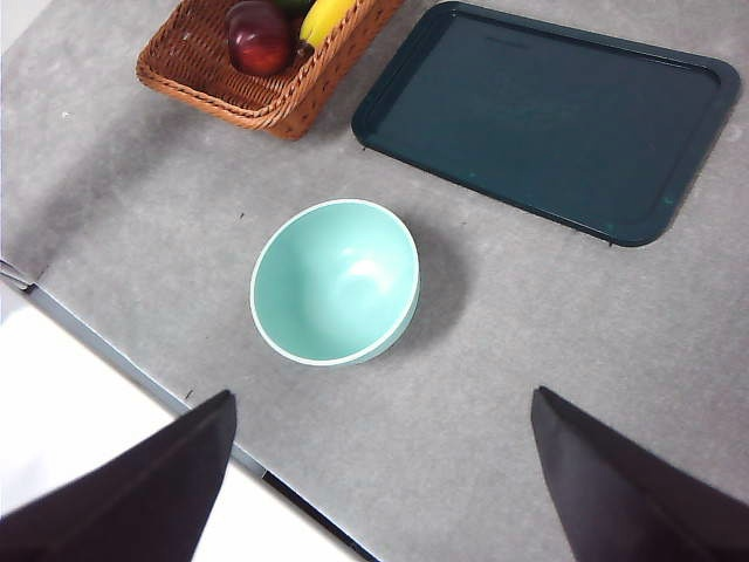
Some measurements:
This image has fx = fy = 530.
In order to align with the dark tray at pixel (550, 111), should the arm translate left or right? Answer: right
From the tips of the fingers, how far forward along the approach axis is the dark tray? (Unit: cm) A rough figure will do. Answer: approx. 33 cm
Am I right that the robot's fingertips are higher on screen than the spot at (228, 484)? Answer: yes
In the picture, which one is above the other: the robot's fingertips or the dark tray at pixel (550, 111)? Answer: the dark tray at pixel (550, 111)
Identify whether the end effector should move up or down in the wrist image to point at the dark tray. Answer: up
